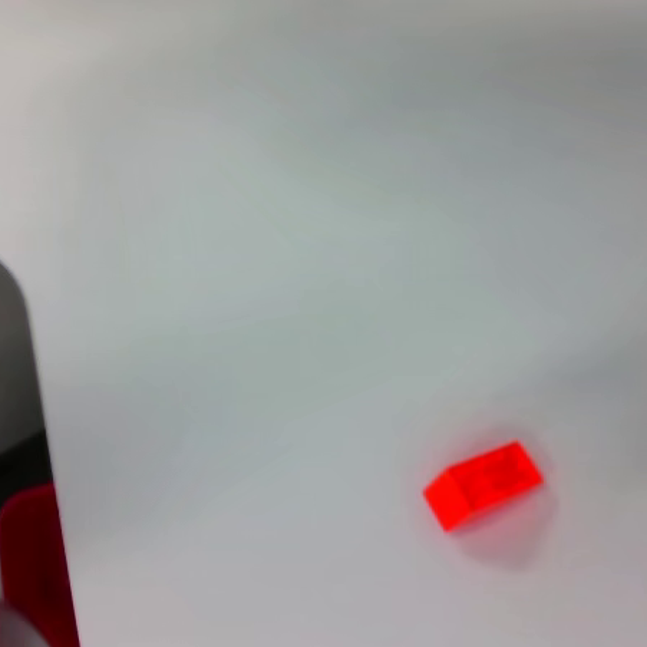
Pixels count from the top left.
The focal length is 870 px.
object length the red block:
3 centimeters.
